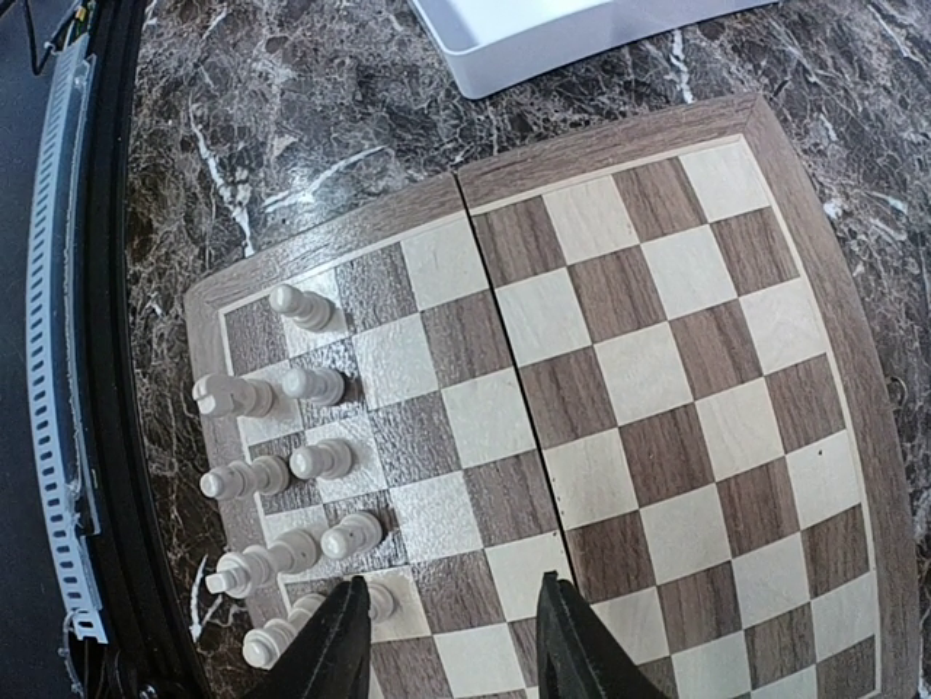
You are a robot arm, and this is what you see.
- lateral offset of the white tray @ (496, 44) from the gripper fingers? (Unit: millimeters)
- 19 mm right
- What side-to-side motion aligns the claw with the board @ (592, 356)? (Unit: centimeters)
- 4.9 cm right
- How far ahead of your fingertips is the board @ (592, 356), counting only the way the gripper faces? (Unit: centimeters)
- 9.4 cm
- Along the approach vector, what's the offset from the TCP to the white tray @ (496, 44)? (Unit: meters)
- 0.173 m
